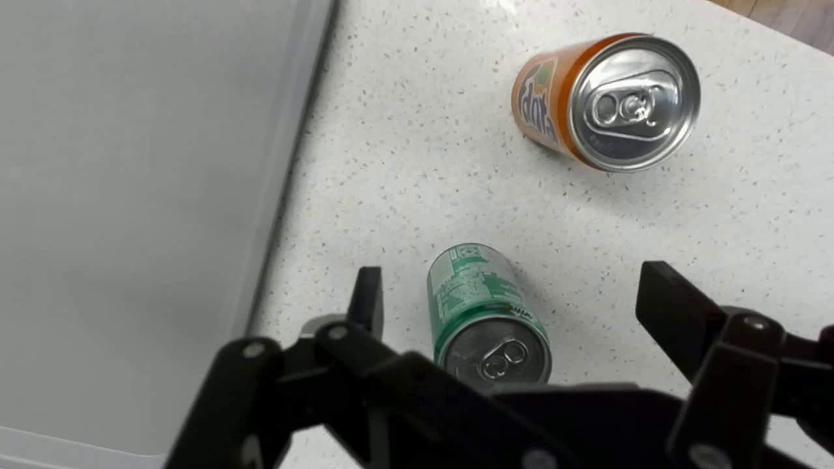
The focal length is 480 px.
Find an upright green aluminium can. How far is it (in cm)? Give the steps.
Position in the image: (482, 294)
Endpoints: (430, 323), (530, 308)
Span in the image = sqrt((530 - 430)^2 + (323 - 308)^2) = 101 px
Actual span ≈ 5.2 cm
Depth = focal length * actual span / span in the image = 480 * 5.2 / 101 = 24.7 cm
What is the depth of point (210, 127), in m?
0.28
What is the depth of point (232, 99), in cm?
27.9
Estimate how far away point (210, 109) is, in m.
0.28
